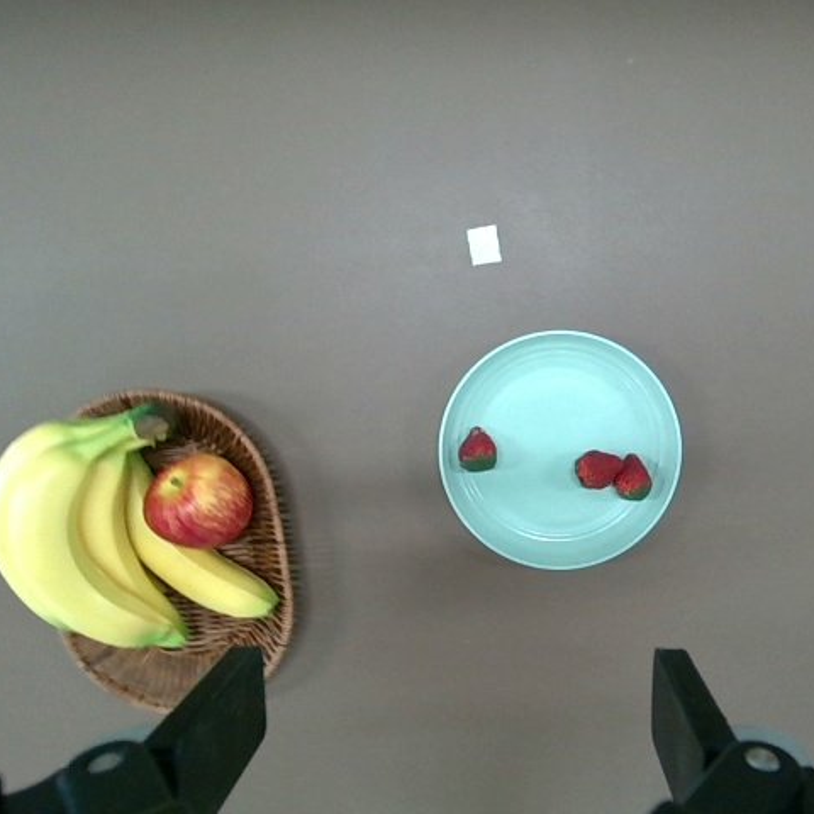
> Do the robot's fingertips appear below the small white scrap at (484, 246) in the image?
Yes.
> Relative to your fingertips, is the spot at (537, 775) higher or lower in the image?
Lower.
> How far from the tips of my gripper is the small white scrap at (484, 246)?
About 42.5 cm.
